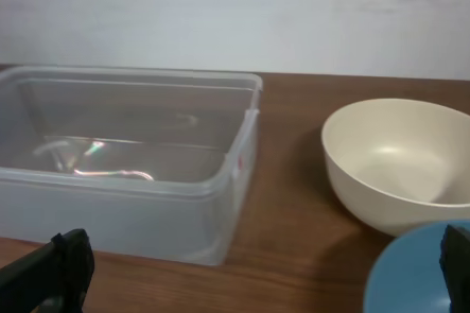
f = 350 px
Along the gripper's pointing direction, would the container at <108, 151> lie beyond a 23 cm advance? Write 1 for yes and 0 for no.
1
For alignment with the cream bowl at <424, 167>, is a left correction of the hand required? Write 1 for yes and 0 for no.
0
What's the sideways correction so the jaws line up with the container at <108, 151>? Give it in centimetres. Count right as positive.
-19.2
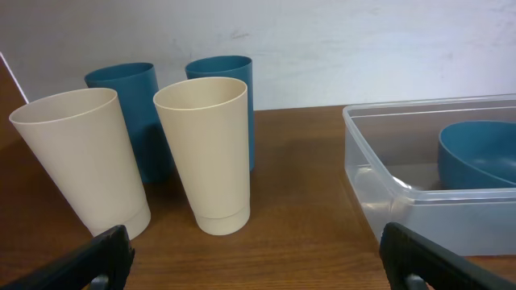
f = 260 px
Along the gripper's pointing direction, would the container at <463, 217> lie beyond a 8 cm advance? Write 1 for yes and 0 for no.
1
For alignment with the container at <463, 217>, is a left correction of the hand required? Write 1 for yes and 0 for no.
0
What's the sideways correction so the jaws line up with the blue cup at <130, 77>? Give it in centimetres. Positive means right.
-16.1
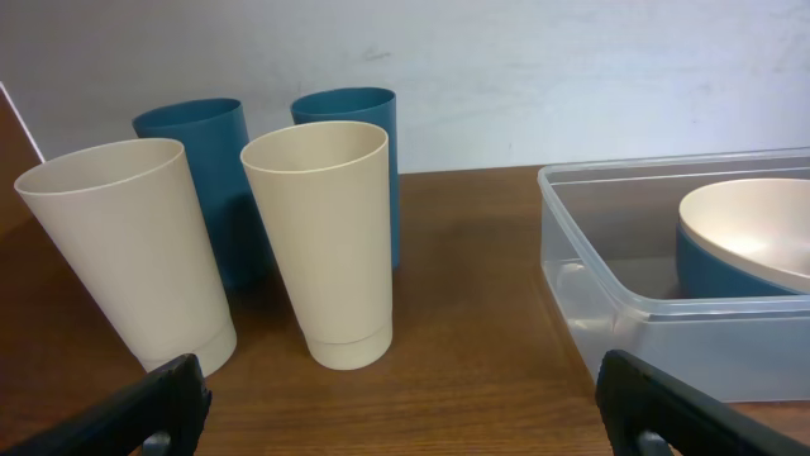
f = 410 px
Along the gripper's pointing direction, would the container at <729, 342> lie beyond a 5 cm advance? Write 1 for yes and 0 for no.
1
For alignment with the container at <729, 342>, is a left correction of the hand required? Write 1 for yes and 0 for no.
0
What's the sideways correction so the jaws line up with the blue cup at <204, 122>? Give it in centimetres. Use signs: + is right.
-16.0
